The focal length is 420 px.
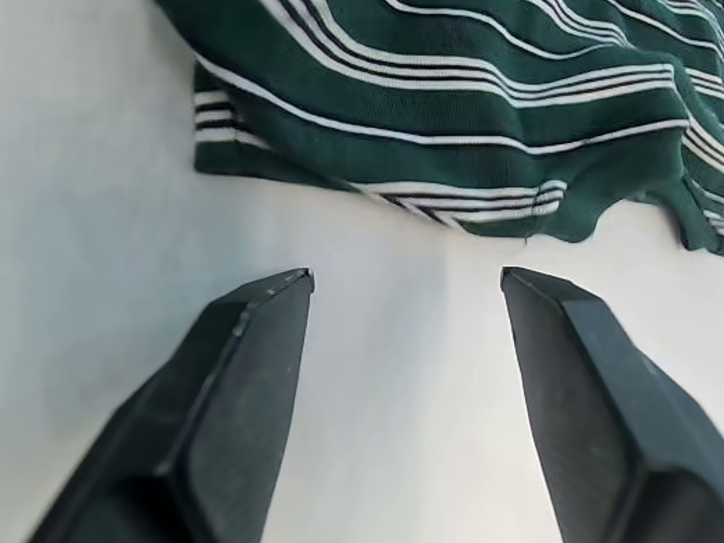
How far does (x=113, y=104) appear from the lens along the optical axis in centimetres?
9.1

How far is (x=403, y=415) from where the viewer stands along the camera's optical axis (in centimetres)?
11.3

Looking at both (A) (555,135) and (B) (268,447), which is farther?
(A) (555,135)

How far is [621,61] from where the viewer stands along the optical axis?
0.142 meters

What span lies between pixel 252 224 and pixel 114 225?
0.027 m

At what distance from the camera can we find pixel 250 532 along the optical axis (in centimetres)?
7.1

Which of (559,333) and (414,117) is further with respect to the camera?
(414,117)

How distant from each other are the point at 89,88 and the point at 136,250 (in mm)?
34

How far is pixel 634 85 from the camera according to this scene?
13.9cm

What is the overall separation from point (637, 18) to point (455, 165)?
5.14 inches

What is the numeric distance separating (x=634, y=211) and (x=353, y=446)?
0.155 m

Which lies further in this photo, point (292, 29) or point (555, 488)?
point (292, 29)

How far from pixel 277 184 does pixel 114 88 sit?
1.46 inches

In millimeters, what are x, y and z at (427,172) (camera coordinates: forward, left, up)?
(118, -19, 28)

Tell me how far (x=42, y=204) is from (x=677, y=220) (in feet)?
0.792

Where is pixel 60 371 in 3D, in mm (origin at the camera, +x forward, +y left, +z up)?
(85, 56, -19)

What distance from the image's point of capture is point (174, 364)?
0.208ft

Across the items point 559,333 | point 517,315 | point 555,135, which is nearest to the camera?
point 559,333

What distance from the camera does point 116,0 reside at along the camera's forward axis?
9.1cm

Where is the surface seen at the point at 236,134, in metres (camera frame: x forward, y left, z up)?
(0.101, 0.029, 0.032)

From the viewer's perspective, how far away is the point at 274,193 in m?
0.105

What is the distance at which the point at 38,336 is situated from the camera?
84mm

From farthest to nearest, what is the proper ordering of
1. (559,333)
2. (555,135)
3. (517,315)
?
(555,135) > (517,315) > (559,333)
